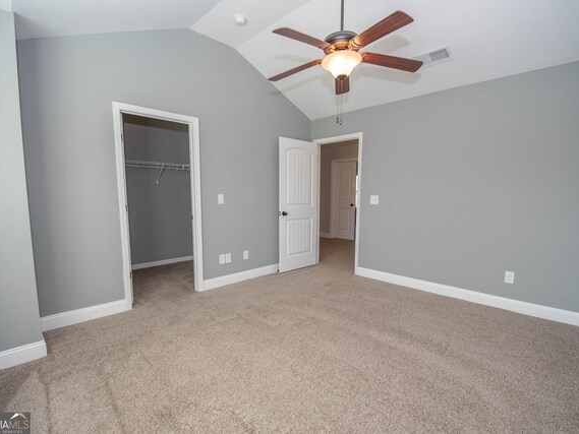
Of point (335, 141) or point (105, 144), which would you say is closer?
point (105, 144)

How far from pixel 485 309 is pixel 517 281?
0.44 metres

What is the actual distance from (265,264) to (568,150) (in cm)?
365

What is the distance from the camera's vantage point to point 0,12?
177 centimetres

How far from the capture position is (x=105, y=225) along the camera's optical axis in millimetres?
2619

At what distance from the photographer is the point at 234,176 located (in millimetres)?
3555

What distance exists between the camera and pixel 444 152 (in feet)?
10.5

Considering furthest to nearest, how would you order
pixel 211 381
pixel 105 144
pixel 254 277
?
1. pixel 254 277
2. pixel 105 144
3. pixel 211 381

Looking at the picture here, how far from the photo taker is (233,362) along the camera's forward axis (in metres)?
1.95

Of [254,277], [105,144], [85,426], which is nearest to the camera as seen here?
[85,426]

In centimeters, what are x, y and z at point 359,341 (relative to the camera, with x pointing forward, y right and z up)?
(222, 60, -105)

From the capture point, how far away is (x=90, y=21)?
2.24 meters

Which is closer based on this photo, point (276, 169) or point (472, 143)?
point (472, 143)

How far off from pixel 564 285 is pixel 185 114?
171 inches

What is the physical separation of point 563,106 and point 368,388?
311 cm

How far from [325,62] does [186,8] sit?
1657 millimetres

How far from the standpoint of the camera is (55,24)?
7.03 ft

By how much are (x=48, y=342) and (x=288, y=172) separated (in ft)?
10.5

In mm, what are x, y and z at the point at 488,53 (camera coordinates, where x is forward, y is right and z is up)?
(2533, 1938, 1593)

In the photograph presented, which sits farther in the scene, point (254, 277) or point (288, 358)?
point (254, 277)

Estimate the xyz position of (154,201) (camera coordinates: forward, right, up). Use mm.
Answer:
(4503, -2313, 265)

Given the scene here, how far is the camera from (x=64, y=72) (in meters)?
2.34

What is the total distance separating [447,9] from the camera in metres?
2.25
